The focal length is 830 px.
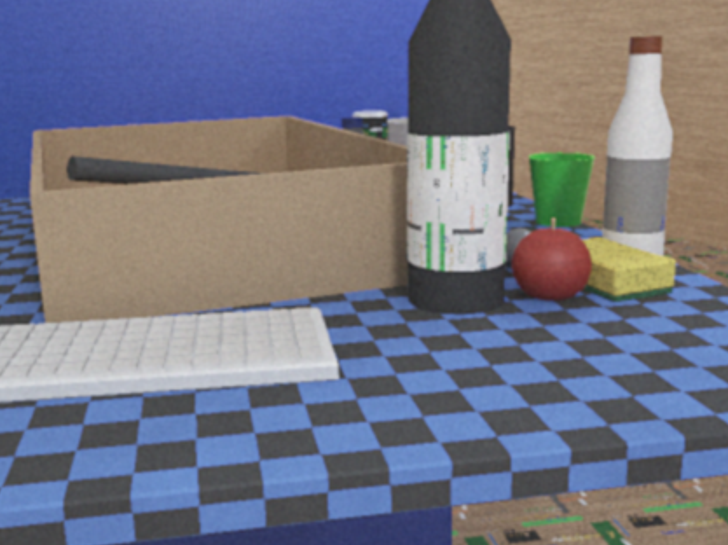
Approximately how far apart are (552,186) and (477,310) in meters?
0.366

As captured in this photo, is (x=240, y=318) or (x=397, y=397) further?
(x=240, y=318)

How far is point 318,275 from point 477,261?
15.6 centimetres

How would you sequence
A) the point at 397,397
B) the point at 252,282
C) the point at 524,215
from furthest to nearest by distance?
the point at 524,215
the point at 252,282
the point at 397,397

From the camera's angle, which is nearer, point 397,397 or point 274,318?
point 397,397

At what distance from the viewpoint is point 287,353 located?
0.599 m

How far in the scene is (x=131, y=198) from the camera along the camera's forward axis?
2.307ft

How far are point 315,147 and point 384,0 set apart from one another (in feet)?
1.441

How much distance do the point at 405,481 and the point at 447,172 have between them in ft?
1.002

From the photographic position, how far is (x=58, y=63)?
1.409 metres

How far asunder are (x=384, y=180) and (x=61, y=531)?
0.452 meters

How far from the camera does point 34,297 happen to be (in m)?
0.798

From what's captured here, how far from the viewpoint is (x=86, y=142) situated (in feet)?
4.046

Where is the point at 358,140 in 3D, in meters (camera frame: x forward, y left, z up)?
(1.037, 0.007, 0.166)

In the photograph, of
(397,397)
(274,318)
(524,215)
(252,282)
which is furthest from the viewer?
(524,215)

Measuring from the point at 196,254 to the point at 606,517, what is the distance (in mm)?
1578

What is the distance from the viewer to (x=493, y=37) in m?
0.676

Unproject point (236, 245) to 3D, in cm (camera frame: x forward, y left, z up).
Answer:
(74.8, 11.6, 2.5)

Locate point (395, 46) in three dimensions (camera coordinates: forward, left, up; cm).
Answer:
(152.4, -5.8, 41.7)

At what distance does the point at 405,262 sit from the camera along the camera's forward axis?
32.11 inches

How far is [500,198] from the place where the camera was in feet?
2.361

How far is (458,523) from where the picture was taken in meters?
1.982
